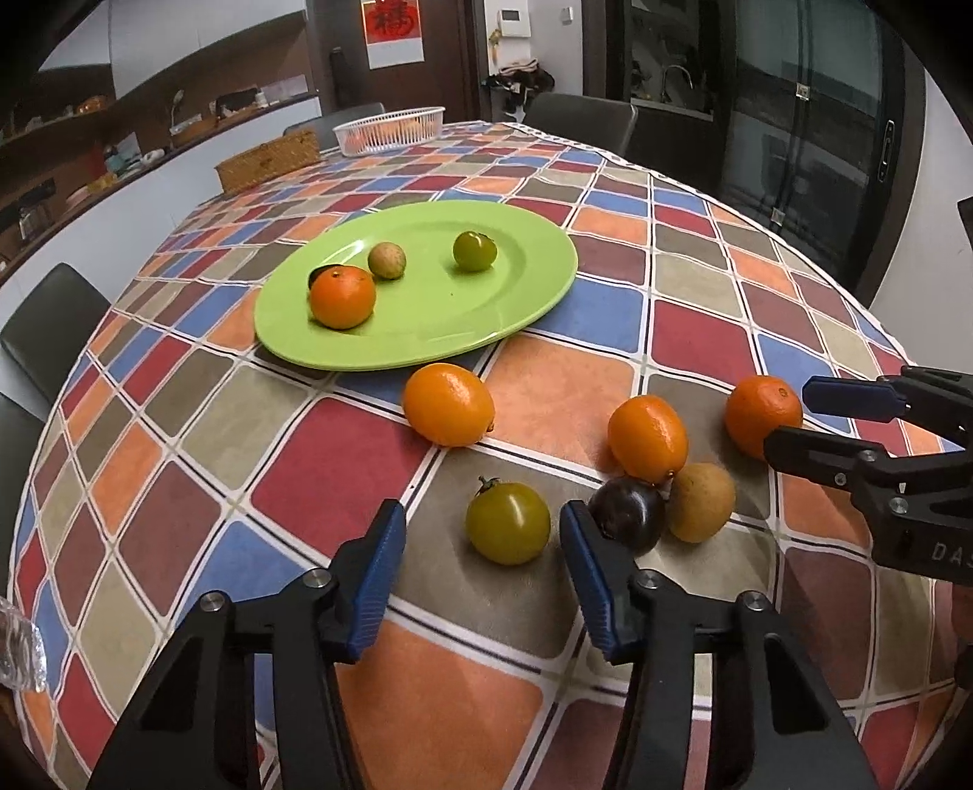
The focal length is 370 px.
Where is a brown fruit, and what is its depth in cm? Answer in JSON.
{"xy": [701, 502], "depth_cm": 10.9}
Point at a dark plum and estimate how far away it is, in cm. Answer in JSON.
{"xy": [627, 514], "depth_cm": 11.2}
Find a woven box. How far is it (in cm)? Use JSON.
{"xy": [268, 161], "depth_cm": 61.7}
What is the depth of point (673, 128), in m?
1.543
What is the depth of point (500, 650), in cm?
10.5
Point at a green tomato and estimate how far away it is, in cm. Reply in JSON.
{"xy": [508, 523], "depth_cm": 11.3}
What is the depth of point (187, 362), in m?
0.217
